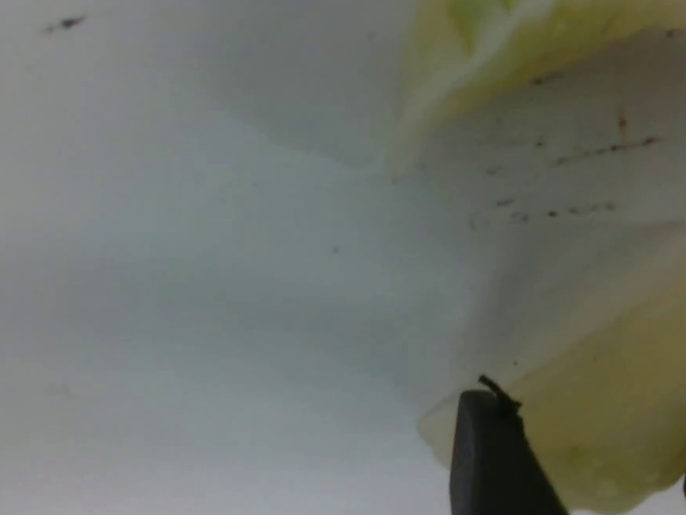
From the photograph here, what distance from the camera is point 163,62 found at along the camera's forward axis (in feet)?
0.39

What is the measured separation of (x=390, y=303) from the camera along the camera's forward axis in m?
0.13

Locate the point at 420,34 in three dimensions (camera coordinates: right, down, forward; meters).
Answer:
(0.013, -0.036, 0.116)

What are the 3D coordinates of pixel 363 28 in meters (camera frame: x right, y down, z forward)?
(0.003, -0.038, 0.119)

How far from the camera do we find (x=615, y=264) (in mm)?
126

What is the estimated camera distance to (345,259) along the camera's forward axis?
0.13m

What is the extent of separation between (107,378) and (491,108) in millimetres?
84

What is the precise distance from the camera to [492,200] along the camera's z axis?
125 millimetres

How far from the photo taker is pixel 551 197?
0.12 metres

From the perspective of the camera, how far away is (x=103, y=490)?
0.444 ft

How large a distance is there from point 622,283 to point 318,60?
0.212ft

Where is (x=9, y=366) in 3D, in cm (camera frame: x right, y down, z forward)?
(-6.2, 2.0, 13.0)

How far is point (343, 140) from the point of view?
0.401ft

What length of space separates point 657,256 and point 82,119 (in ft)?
0.34

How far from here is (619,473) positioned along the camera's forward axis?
4.59 inches

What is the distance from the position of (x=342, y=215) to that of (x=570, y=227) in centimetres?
4.0

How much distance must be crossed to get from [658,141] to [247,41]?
0.235ft

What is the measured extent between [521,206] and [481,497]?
2.16 inches
